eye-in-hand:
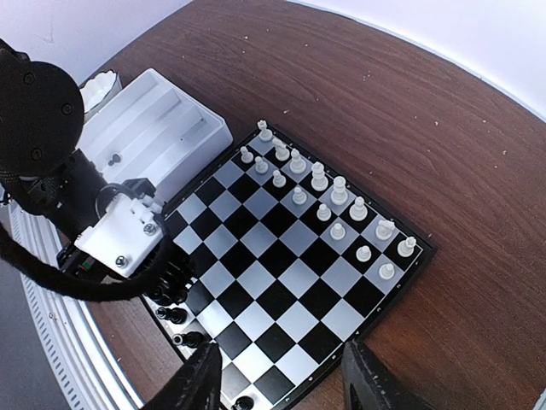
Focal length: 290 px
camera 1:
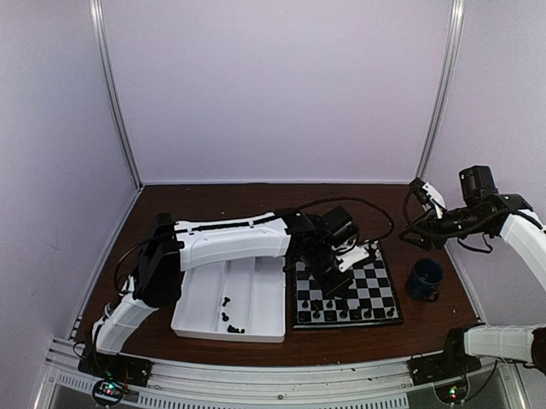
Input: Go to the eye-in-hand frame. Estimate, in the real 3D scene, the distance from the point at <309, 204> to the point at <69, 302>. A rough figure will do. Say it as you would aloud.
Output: thirty-nine centimetres
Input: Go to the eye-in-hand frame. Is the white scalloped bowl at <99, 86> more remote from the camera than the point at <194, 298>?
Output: yep
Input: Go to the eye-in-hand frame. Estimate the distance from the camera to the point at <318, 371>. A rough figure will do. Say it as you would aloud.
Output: twenty-five centimetres
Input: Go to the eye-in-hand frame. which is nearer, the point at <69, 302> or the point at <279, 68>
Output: the point at <69, 302>
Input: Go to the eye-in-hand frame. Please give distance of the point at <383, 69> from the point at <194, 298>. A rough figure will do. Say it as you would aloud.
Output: forty-four centimetres
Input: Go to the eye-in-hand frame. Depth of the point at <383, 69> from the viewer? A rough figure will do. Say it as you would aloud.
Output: forty-three centimetres
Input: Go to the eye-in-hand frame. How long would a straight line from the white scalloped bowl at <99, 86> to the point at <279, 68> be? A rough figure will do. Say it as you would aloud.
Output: thirty-nine centimetres
